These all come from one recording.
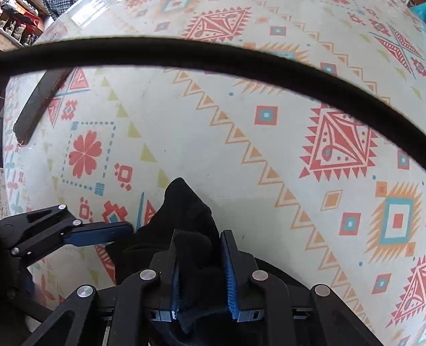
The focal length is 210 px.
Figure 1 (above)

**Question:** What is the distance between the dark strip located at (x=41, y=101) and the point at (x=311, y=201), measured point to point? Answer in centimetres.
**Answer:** 38.0 centimeters

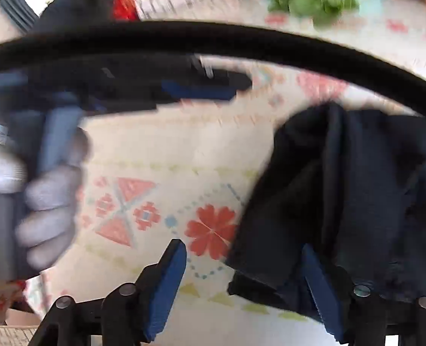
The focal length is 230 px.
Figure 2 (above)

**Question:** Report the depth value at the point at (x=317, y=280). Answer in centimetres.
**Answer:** 8.4 centimeters

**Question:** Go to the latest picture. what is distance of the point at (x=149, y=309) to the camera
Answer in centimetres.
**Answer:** 6.9 centimeters

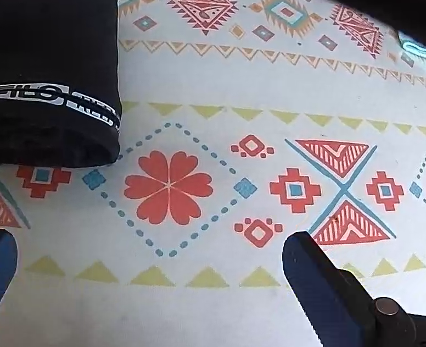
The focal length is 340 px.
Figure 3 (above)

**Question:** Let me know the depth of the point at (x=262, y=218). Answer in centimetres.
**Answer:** 21.3 centimeters

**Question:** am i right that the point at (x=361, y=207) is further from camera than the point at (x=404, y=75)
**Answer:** No

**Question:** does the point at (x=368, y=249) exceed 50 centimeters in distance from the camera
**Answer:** No

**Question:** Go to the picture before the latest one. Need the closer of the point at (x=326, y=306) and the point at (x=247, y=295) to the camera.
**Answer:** The point at (x=326, y=306)

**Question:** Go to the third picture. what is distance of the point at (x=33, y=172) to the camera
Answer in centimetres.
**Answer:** 20.0 centimeters

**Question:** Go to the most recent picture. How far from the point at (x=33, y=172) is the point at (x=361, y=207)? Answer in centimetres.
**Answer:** 22.8 centimeters

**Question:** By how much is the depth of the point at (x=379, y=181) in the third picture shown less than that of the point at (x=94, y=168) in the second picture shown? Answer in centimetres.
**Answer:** 8.5 centimeters

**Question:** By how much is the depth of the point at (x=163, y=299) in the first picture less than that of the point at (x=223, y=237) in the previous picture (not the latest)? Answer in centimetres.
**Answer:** 13.5 centimeters

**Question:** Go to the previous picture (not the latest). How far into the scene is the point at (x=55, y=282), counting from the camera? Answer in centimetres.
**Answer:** 24.9 centimeters

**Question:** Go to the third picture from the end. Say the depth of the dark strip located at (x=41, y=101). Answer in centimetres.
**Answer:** 22.9 centimeters

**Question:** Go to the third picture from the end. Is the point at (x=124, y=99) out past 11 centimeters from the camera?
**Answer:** Yes

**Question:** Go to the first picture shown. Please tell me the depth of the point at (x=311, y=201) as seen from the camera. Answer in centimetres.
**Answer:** 14.7 centimeters

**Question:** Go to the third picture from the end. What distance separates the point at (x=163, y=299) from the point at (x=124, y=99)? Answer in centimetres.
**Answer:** 20.3 centimeters

